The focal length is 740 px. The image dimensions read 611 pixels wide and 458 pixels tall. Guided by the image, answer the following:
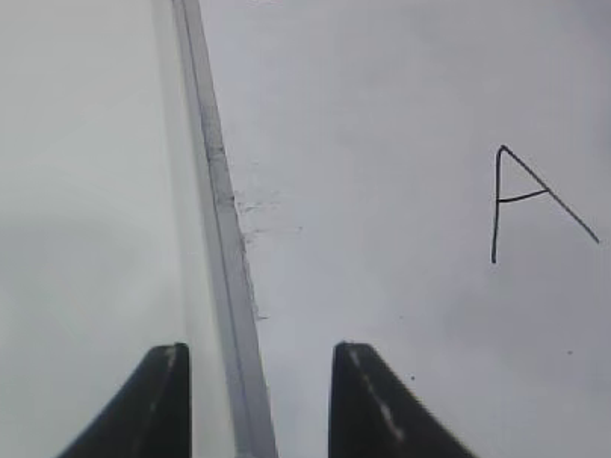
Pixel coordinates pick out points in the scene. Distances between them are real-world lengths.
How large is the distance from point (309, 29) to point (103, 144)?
0.164 meters

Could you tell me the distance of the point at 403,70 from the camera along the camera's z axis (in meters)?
0.479

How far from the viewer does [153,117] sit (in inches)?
17.54

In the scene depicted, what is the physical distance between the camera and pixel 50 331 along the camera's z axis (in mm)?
353

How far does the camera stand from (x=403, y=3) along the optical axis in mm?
522

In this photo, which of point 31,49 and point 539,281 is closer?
point 539,281

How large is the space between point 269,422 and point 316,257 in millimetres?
92

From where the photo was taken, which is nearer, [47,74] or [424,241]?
[424,241]

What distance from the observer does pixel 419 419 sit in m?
0.095

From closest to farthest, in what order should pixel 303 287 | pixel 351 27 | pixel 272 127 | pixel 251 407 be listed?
1. pixel 251 407
2. pixel 303 287
3. pixel 272 127
4. pixel 351 27

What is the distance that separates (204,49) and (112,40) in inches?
2.51

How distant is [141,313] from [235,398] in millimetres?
65

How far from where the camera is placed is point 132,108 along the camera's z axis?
45.0 centimetres

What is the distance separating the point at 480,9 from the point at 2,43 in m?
0.325

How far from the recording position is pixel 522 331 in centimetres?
36.6

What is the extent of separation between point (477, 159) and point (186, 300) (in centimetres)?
18.6

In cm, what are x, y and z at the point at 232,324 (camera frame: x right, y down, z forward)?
(-3.6, 4.6, 36.0)

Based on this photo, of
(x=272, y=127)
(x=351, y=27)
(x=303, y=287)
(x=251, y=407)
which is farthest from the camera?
(x=351, y=27)

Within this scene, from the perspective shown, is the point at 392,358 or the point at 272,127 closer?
the point at 392,358

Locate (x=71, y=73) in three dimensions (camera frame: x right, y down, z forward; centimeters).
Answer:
(-15.0, -10.0, 46.7)

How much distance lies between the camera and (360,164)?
1.404ft

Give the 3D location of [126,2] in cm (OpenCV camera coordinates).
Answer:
(-12.7, -16.1, 51.5)

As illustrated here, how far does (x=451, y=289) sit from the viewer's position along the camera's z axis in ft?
1.240
